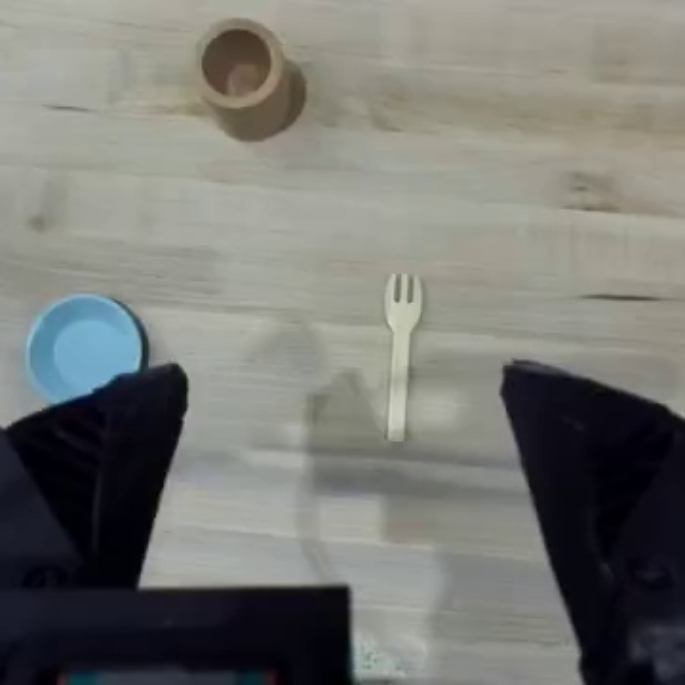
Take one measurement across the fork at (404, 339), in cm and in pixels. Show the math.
Actual size: about 11.2 cm
Edge pixels: (404, 274), (404, 440)
Apparent size = 440 - 274 = 166 px
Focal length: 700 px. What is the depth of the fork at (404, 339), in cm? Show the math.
Depth = focal length * actual size / apparent size = 700 * 11.2 / 166 = 47.2 cm
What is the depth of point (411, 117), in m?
0.486
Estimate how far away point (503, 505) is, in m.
0.463
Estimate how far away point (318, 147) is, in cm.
48.6
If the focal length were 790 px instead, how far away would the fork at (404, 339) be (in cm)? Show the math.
Depth = focal length * actual size / apparent size = 790 * 11.2 / 166 = 53.3 cm
